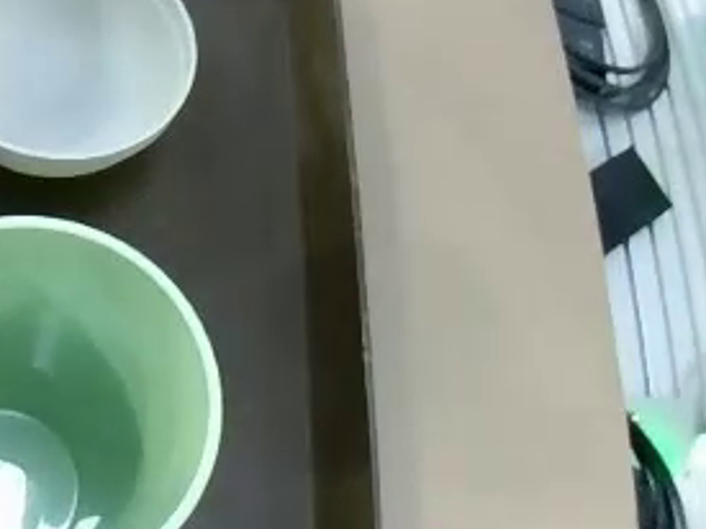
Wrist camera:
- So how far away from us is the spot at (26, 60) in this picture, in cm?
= 39.4
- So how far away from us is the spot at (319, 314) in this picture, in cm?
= 41.4
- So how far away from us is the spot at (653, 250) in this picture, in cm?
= 73.4
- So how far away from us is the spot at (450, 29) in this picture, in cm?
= 52.6
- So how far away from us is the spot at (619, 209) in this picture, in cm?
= 71.3
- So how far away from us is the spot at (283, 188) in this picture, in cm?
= 43.6
